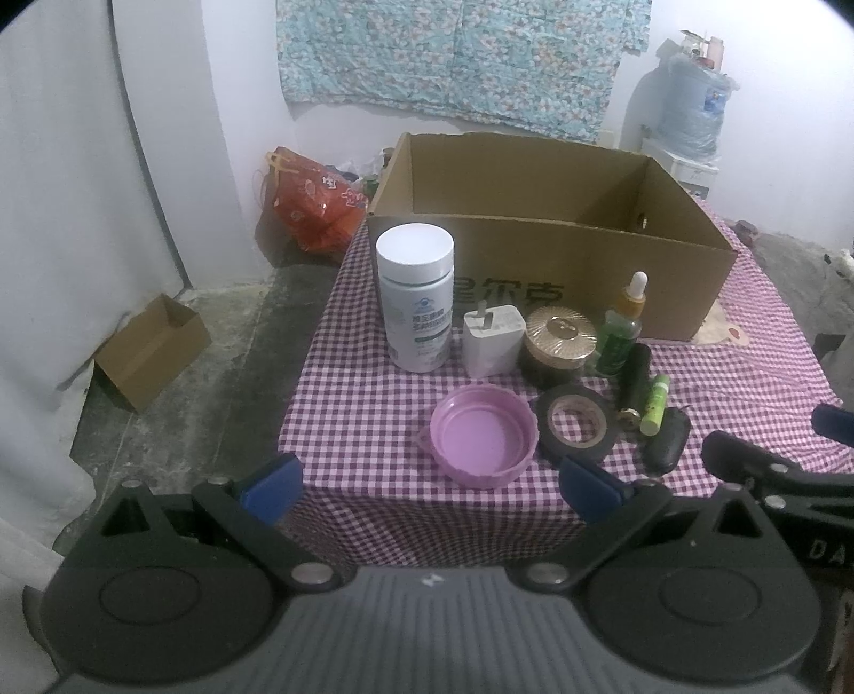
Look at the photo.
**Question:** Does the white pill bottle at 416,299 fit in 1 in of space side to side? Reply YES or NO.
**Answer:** NO

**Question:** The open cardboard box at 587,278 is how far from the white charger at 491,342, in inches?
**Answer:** 4.0 in

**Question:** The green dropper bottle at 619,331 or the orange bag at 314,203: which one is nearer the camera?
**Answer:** The green dropper bottle

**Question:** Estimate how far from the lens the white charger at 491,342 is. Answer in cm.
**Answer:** 30.0 cm

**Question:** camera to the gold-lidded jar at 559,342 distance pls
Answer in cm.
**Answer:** 29.4 cm

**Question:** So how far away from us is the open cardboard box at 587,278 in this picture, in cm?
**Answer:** 30.9 cm

